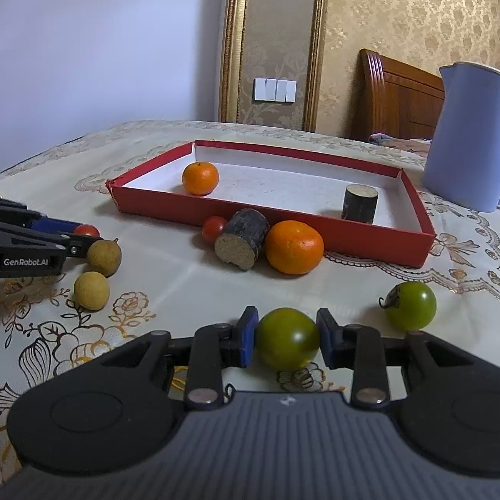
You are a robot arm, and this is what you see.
In this image, would the blue kettle be right or left of the orange at (294,245)?
A) right
B) left
A) right
Would the orange at (294,245) be narrow enough to fit between fingers spread 9 centimetres apart?
A) Yes
B) No
A) Yes
Taking the red box at (289,184) as the fixed target, in which direction, right or left, must the blue kettle travel within the frame?
A) left
B) right
A) left
